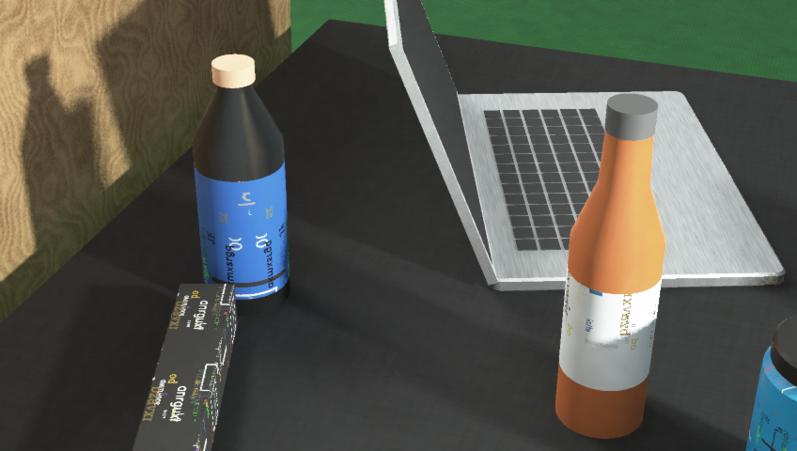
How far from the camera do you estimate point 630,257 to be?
0.774 metres

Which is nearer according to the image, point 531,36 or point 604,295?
point 604,295

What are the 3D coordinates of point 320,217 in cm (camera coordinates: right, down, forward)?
(-6.7, -0.7, 109.5)

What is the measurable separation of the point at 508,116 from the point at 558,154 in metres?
0.089

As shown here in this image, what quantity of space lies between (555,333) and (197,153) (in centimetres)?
29.6

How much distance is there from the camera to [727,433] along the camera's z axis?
0.850m

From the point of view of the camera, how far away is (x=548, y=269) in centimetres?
100.3

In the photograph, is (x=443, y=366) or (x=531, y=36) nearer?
(x=443, y=366)

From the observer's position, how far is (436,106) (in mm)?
993

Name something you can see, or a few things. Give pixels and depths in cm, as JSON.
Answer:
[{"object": "bottle", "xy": [613, 282], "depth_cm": 78.2}]

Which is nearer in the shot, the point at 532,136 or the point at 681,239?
the point at 681,239

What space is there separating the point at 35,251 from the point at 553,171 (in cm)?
45.9

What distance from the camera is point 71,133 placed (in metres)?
1.107

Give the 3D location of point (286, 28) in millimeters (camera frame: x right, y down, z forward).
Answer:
(-135, -236, 1521)

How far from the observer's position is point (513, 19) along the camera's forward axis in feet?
10.506

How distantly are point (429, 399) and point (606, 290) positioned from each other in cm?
16.3

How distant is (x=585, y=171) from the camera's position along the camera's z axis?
114.5 cm

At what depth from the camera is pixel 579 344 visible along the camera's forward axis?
0.816m
